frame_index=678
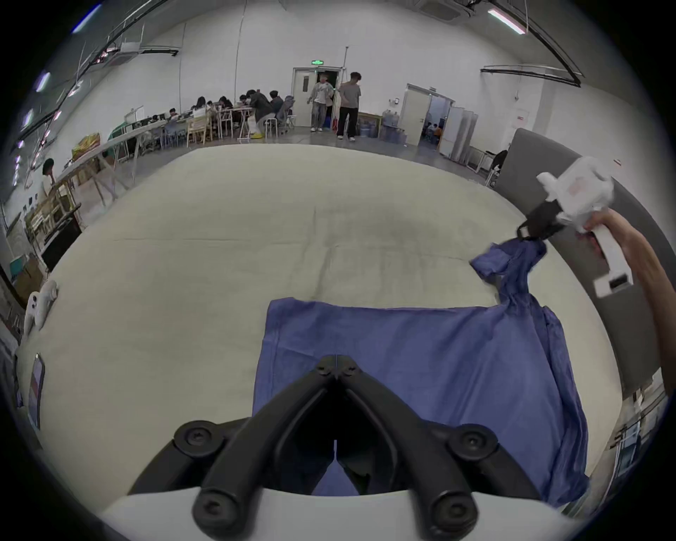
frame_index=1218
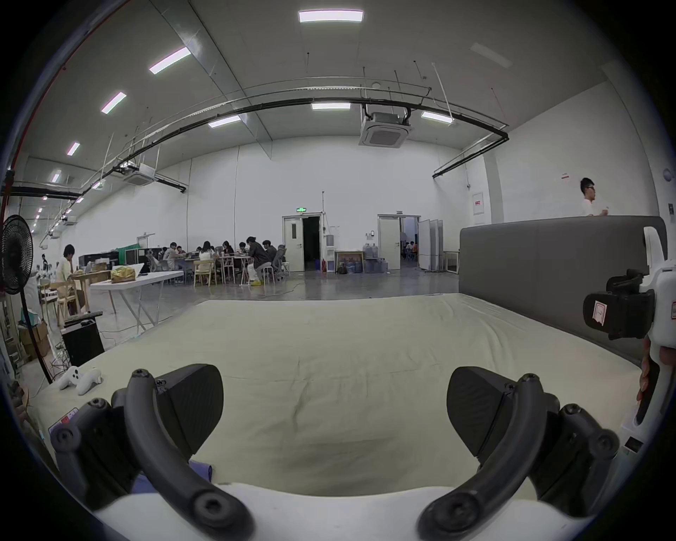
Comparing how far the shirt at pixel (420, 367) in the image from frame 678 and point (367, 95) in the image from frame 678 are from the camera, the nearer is the shirt at pixel (420, 367) in the image from frame 678.
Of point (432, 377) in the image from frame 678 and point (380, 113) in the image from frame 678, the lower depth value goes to point (432, 377) in the image from frame 678.
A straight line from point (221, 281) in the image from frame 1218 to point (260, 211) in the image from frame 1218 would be 125.7 inches long.
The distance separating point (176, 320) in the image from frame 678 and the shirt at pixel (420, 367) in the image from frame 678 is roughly 12.1 inches.
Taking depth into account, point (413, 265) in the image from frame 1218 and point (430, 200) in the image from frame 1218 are 110.7 inches apart.
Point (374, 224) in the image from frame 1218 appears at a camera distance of 289.9 inches.
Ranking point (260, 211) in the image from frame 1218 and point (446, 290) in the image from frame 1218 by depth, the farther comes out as point (260, 211) in the image from frame 1218.
